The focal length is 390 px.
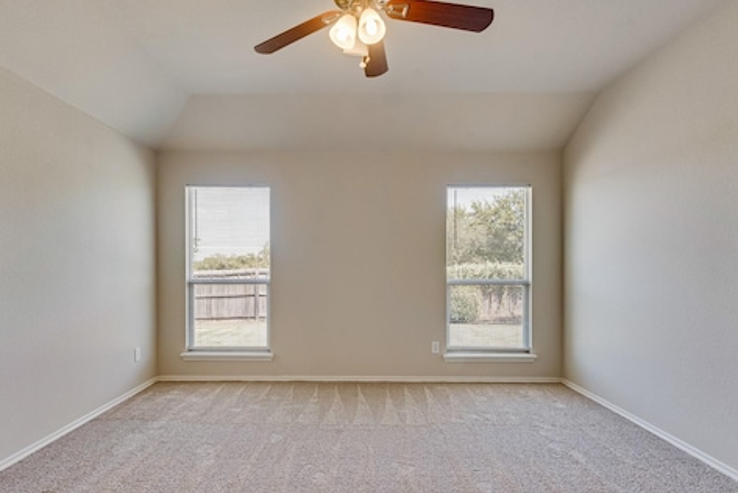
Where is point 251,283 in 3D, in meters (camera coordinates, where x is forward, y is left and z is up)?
(4.02, 1.23, -0.39)

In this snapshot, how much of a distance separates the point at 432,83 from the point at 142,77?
89.5 inches

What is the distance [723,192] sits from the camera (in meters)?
2.37

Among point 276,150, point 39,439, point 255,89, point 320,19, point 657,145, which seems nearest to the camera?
point 320,19

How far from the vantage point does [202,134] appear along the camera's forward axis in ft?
12.5

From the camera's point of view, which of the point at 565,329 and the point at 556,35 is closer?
the point at 556,35

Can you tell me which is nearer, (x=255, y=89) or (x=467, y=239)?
(x=255, y=89)

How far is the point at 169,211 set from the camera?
3974 mm

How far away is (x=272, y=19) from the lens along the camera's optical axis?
249 centimetres

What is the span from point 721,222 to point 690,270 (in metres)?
0.35

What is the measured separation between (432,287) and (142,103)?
3077mm

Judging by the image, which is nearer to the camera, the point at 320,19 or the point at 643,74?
the point at 320,19

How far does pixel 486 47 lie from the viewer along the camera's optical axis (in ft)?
9.41

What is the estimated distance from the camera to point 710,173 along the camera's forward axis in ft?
8.04

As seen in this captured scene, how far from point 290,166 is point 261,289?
1.31m

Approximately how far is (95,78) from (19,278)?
1.45 meters

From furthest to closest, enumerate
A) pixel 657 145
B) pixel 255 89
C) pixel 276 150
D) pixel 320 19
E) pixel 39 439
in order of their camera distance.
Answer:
1. pixel 276 150
2. pixel 255 89
3. pixel 657 145
4. pixel 39 439
5. pixel 320 19

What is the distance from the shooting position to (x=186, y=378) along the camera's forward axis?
3861mm

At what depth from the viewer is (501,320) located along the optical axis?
13.4ft

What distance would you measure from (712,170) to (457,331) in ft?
7.76

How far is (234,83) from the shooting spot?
329cm

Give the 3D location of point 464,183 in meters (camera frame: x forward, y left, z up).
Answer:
(4.06, -0.95, 0.62)

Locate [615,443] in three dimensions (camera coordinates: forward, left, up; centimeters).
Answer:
(261, -164, -133)
